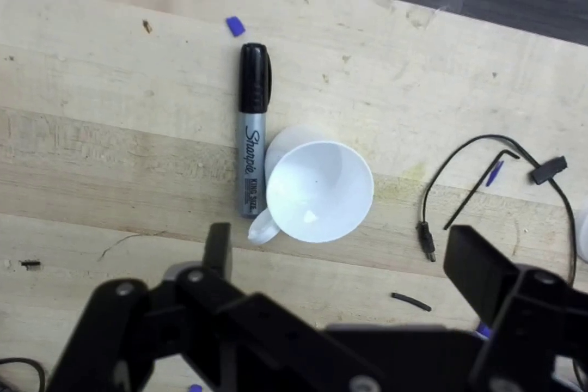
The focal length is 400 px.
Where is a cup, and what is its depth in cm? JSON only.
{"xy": [320, 190], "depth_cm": 34.0}
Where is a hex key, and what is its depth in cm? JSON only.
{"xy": [462, 207], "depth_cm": 36.9}
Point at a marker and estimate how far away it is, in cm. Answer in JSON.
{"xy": [251, 136], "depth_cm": 31.0}
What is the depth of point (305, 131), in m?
0.300
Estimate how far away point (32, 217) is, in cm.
34.5
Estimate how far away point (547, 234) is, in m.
0.388
